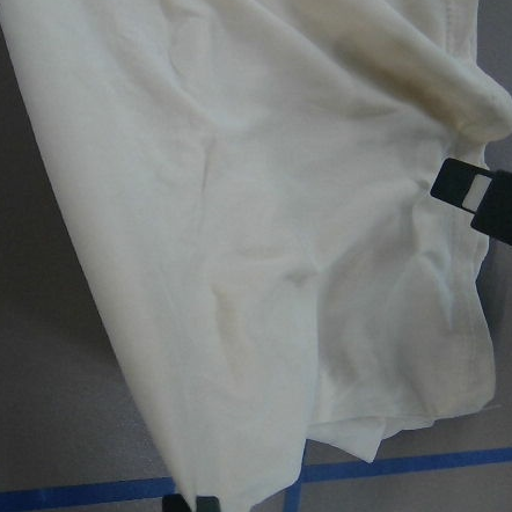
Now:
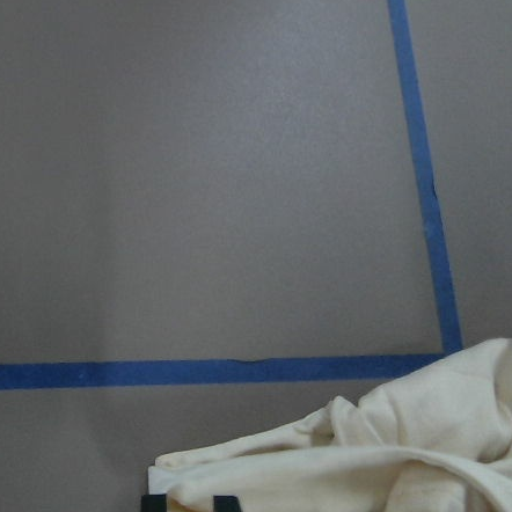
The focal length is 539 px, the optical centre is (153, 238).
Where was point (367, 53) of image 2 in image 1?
out of view
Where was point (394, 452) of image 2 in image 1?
out of view
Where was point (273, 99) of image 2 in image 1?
out of view
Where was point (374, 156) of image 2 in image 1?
out of view
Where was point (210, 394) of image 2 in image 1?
out of view
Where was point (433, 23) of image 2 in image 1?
out of view
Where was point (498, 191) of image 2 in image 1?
out of view
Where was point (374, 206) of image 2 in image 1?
out of view
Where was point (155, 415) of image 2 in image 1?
out of view
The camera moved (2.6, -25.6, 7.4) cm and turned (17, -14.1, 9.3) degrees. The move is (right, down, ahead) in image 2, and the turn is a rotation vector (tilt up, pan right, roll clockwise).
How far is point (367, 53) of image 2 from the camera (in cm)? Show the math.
In image 1: out of view, so can't triangulate
Depth ≈ 27.4 cm
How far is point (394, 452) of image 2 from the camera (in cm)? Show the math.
In image 1: out of view, so can't triangulate
Depth ≈ 19.2 cm
